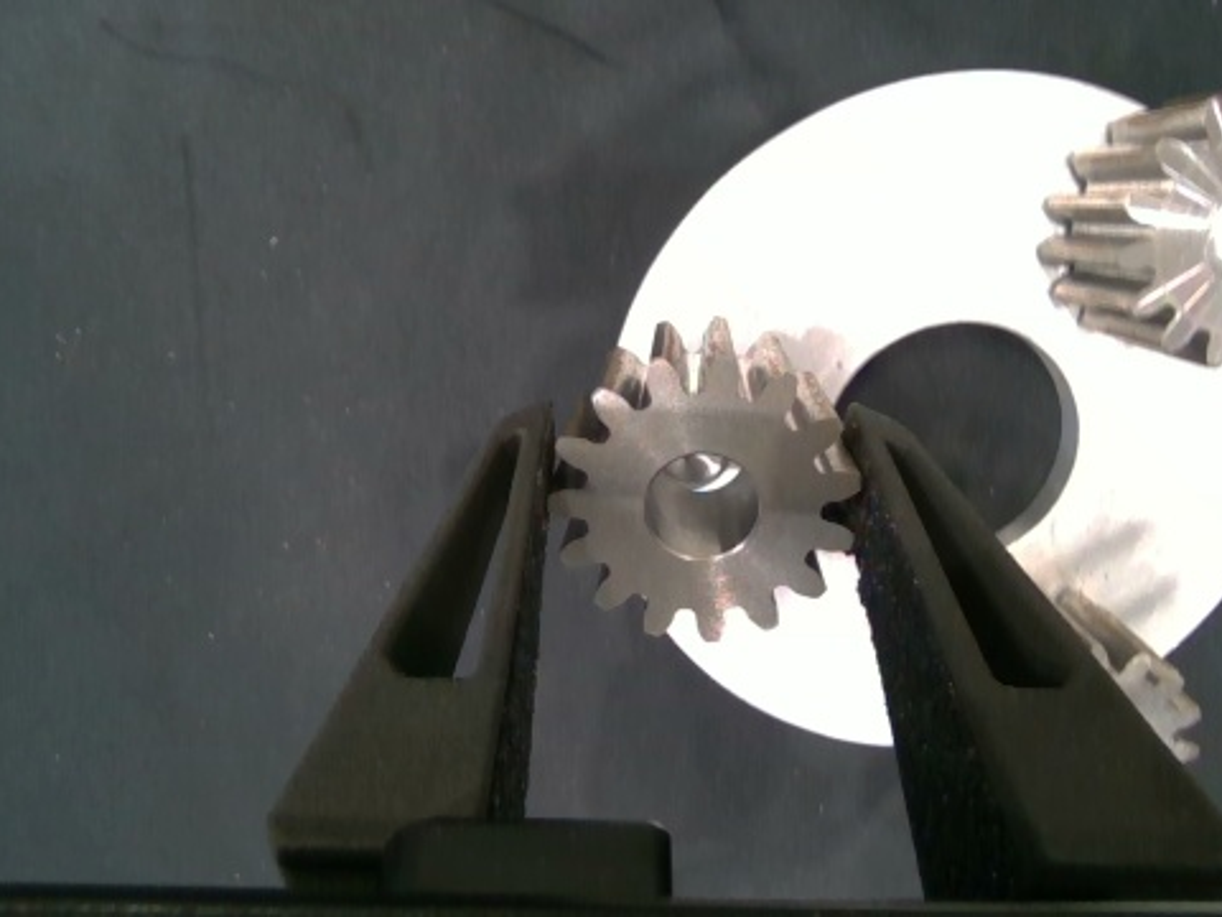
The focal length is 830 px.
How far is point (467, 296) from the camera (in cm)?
16.1
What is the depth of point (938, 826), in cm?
8.1
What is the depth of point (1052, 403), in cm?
16.5
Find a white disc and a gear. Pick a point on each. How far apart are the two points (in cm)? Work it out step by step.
White disc: pixel (856, 243), depth ≈ 15.3 cm
Gear: pixel (681, 429), depth ≈ 10.8 cm
Offset in the image plane ≈ 5.0 cm
Depth offset = 15.3 - 10.8 = 4.5 cm
Straight-line distance = √(offset in the image plane² + depth offset²) = √(5.0² + 4.5²) = 6.7 cm
